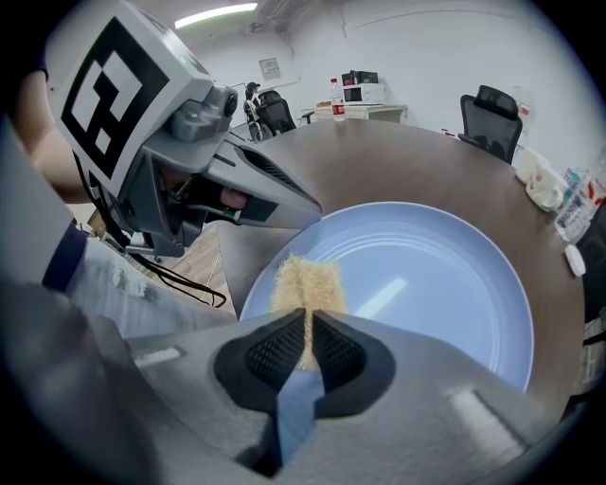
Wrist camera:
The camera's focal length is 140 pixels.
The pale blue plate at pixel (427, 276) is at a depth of 11 centimetres.
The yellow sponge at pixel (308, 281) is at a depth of 13 centimetres.
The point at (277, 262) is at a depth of 14 centimetres.
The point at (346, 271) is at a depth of 13 centimetres.
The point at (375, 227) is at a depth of 14 centimetres.
